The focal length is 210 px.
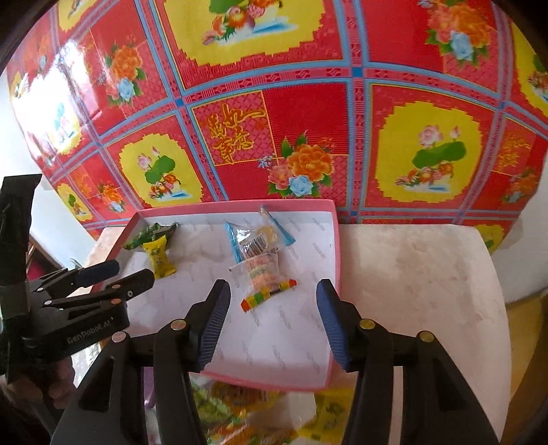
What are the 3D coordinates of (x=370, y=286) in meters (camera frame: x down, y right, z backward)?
(0.050, 0.085, -0.169)

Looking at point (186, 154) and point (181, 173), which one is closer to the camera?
point (186, 154)

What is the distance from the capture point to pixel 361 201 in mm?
203

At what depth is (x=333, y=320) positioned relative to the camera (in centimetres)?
8.3

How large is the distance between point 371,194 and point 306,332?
0.14m

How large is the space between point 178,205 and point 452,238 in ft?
1.10

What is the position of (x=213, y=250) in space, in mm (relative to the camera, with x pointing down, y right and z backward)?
(23, -69, -229)

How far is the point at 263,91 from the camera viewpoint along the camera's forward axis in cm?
13.6

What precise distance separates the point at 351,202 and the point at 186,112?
0.18m

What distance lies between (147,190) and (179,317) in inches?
6.60

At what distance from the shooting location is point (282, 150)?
176 mm

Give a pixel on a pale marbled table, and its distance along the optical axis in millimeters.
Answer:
(418,274), 160 millimeters

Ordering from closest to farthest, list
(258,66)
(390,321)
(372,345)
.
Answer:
(372,345), (258,66), (390,321)

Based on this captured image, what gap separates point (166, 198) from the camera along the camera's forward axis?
246 millimetres

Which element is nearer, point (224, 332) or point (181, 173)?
point (224, 332)

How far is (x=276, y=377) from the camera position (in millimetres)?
133

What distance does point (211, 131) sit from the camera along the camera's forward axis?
0.556ft

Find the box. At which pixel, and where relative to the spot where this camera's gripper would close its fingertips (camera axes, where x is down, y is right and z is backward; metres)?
[336,260], offset (-0.011, 0.049, -0.037)

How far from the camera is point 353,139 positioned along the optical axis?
154 millimetres

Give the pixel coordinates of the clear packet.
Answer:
[262, 274]
